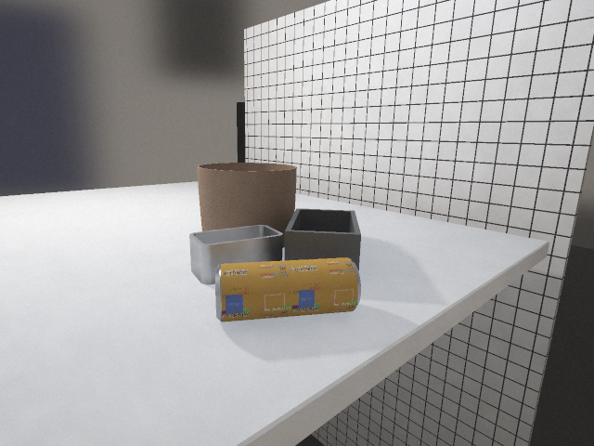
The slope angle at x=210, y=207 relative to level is 88°.
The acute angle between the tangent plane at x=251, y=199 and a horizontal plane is 88°.
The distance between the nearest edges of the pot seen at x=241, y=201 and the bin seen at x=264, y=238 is 1.8 centimetres.
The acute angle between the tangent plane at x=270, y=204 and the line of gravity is 2°.
